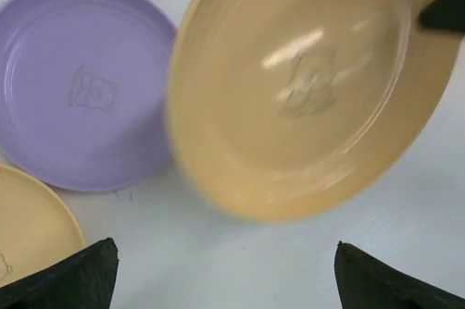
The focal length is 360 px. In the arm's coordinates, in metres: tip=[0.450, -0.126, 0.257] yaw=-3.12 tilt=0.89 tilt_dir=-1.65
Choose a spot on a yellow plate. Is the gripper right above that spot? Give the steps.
Yellow plate: at (304, 84)
Going straight down, the gripper lands at: (212, 226)
Error right in the image ≈ 0.053 m
Error up in the image ≈ 0.095 m
Image right, in the arm's axes = (cos(yaw), sin(yaw)) = (cos(-3.12), sin(-3.12)) = (-1.000, -0.022)
Image up, in the arm's axes = (-sin(yaw), cos(yaw)) = (0.022, -1.000)
Move = error right × image right + error up × image up = 0.053 × (-1.000, -0.022) + 0.095 × (0.022, -1.000) = (-0.051, -0.096) m
Goal = tip + move = (0.450, -0.126) + (-0.051, -0.096) = (0.399, -0.222) m
Distance to move = √((-0.051)² + (-0.096)²) = 0.109 m
Lined up (within 0.02 m)? 0.109 ≥ 0.02, so no
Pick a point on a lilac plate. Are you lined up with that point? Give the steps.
Lilac plate: at (71, 66)
Going straight down, the gripper lands at: (212, 226)
Error right in the image ≈ -0.137 m
Error up in the image ≈ 0.161 m
Image right, in the arm's axes = (cos(yaw), sin(yaw)) = (cos(-3.12), sin(-3.12)) = (-1.000, -0.022)
Image up, in the arm's axes = (-sin(yaw), cos(yaw)) = (0.022, -1.000)
Move = error right × image right + error up × image up = -0.137 × (-1.000, -0.022) + 0.161 × (0.022, -1.000) = (0.141, -0.158) m
Goal = tip + move = (0.450, -0.126) + (0.141, -0.158) = (0.591, -0.284) m
Distance to move = √(0.141² + (-0.158)²) = 0.212 m
Lined up (within 0.02 m)? 0.212 ≥ 0.02, so no
